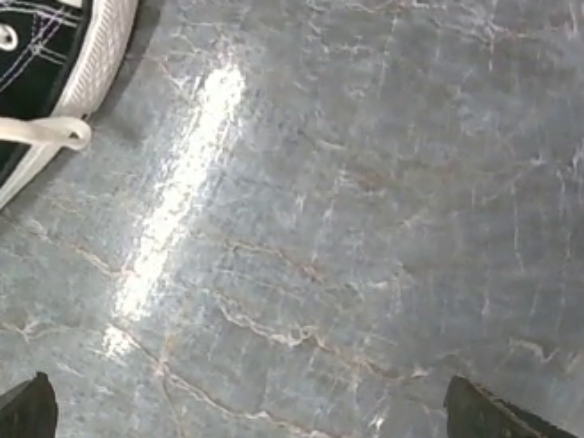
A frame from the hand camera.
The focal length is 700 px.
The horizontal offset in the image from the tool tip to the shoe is 0.089 m left.
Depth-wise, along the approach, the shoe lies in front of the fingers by 0.164 m.
